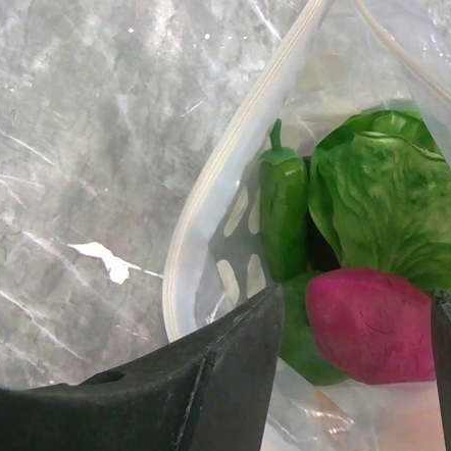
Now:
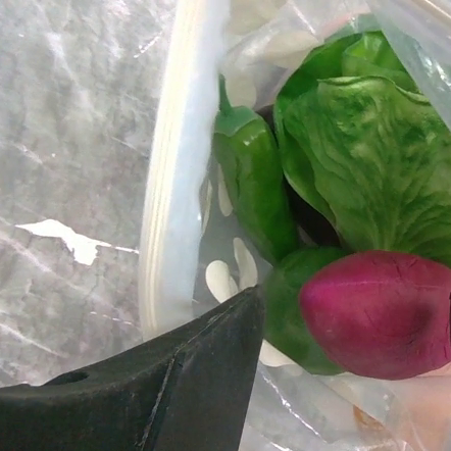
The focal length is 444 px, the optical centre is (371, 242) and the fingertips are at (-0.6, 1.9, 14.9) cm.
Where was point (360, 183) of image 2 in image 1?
[371, 218]
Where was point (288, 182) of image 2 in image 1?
[310, 215]
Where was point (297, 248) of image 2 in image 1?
[304, 271]
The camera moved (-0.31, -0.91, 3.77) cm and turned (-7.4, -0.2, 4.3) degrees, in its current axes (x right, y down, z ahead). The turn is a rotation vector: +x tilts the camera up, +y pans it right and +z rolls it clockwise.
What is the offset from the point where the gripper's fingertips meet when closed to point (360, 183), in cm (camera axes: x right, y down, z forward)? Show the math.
Same point in image 1: (371, 218)
Lens distortion: too large to triangulate
Estimated depth: about 16.8 cm
Right of the camera = (x - centre x) * depth / focal length = (360 - 371) * 16.8 / 444 = -0.4 cm
Down from the camera = (y - centre y) * depth / focal length = (183 - 242) * 16.8 / 444 = -2.2 cm
From the fingertips = (right, down, depth) - fingertips = (-0.4, -2.2, 16.8) - (-0.6, 1.9, 14.9) = (0.2, -4.1, 1.9) cm
Is that point where the fingertips would close? no
